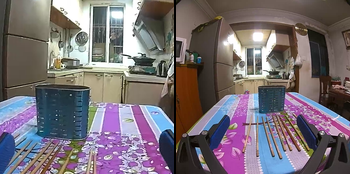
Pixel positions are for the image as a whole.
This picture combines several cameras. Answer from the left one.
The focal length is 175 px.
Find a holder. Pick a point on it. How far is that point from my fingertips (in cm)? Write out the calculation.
Where the fingertips would meet: pixel (88, 133), depth: about 12.9 cm
Holder: pixel (62, 110), depth: about 44.8 cm
Forward = object depth - fingertip depth = 44.8 - 12.9 = 31.9 cm
Right of the fingertips: about -6.5 cm
Down from the fingertips: about 3.0 cm
Total distance = sqrt(forward^2 + right^2 + down^2) = sqrt(31.9^2 + (-6.5)^2 + 3.0^2) = 32.7 cm
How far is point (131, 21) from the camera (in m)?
3.586
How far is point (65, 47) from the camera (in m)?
3.752
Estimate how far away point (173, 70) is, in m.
1.541
